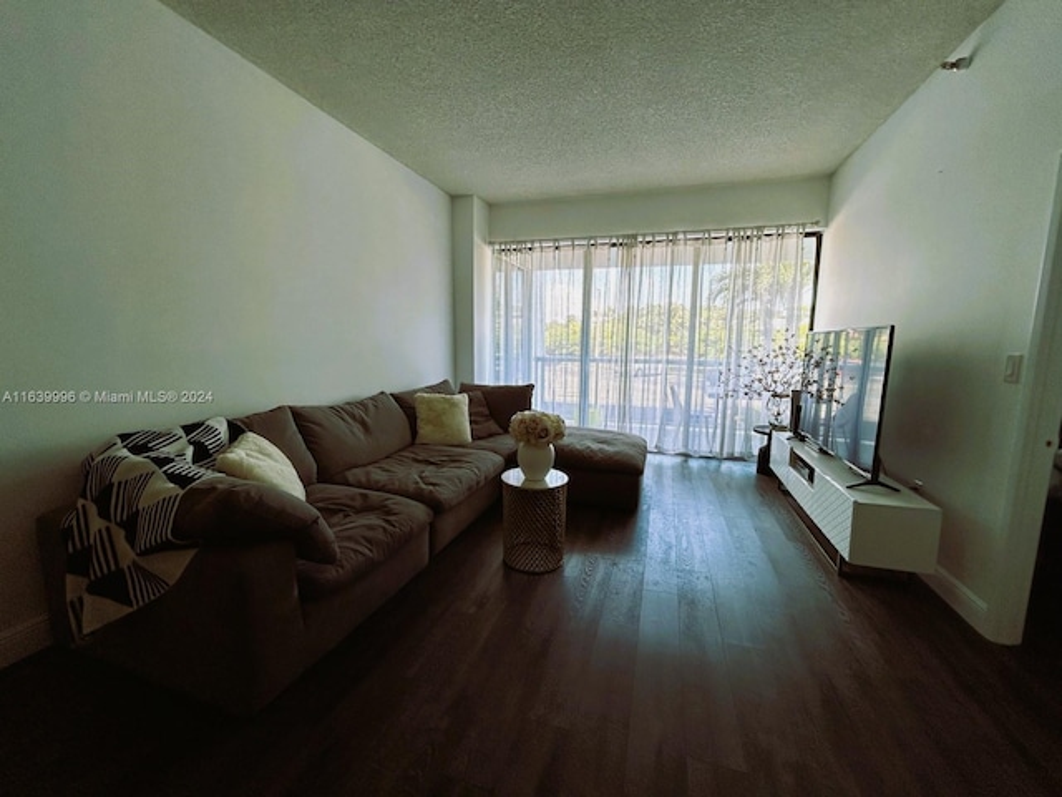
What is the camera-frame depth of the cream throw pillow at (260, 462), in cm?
182.6
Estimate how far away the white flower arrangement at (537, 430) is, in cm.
227.9
